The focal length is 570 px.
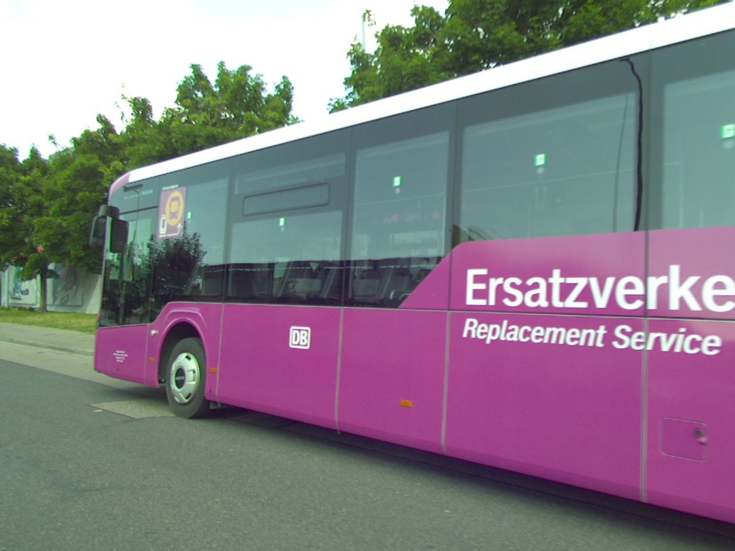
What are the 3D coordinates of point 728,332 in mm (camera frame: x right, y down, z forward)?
(2009, 310, 3101)

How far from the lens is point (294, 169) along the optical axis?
19.5 ft

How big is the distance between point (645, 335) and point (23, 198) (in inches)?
1239

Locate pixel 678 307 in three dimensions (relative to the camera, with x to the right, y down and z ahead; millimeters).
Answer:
(1819, 184, 3268)

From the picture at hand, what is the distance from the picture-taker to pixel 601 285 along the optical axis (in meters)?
3.59

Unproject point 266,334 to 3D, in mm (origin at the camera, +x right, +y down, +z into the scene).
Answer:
(-1026, 588, 5811)

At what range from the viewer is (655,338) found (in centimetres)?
335

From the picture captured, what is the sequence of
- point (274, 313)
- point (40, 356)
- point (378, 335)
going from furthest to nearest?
point (40, 356), point (274, 313), point (378, 335)

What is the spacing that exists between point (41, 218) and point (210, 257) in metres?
25.6

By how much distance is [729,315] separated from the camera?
3108mm

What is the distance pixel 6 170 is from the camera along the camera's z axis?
29.5 m

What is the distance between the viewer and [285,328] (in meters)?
5.64

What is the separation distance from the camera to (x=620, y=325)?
11.5 feet

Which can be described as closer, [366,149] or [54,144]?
[366,149]

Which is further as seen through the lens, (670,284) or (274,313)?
(274,313)

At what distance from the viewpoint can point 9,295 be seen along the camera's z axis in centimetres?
4036

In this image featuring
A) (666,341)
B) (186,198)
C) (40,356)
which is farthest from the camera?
(40,356)

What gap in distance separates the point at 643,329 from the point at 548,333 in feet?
2.04

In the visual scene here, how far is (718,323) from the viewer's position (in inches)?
124

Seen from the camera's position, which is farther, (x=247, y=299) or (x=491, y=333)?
(x=247, y=299)

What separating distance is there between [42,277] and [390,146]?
3140 centimetres

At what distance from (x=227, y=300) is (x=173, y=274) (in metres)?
1.93

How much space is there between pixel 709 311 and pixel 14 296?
4474cm
